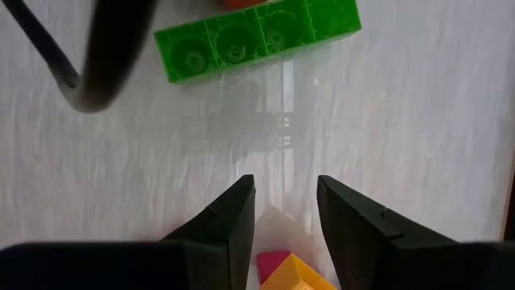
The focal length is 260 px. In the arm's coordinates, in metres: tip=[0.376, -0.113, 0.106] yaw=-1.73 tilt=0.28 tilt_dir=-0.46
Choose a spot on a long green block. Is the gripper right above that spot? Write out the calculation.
Long green block: at (228, 40)
Spot straight below the gripper: (258, 155)
Offset right in the picture ~ -0.023 m
Offset up in the picture ~ 0.077 m
Picture right, in the arm's axes = (cos(yaw), sin(yaw)) = (cos(-1.73), sin(-1.73)) = (-0.159, -0.987)
Picture up, in the arm's axes = (-sin(yaw), cos(yaw)) = (0.987, -0.159)
Move = offset right * picture right + offset up * picture up = -0.023 * (-0.159, -0.987) + 0.077 * (0.987, -0.159) = (0.080, 0.010) m
Target = tip + move = (0.376, -0.113) + (0.080, 0.010) = (0.456, -0.103) m
Length of the move = sqrt(0.080**2 + 0.010**2) = 0.081 m
Lined up (within 0.02 m)? 0.081 >= 0.02, so no
